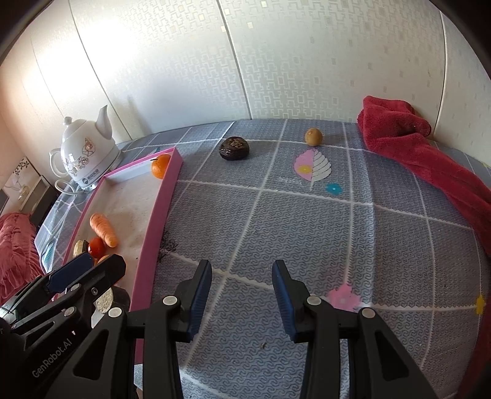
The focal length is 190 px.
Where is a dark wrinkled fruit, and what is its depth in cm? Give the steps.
Location: (234, 148)
Endpoints: (218, 148), (249, 148)
Span in the image = 249 - 218 = 31 px
Actual span ≈ 4.4 cm
Distance = focal length * actual span / span in the image = 190 * 4.4 / 31 = 27.0 cm
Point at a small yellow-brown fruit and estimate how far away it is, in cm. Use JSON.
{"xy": [313, 136], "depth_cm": 23.0}
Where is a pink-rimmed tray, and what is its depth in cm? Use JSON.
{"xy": [160, 214], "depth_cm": 20.7}
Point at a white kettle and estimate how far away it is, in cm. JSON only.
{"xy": [86, 153], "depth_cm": 29.8}
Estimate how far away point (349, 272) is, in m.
0.137
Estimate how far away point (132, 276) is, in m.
0.182
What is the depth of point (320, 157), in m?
0.228
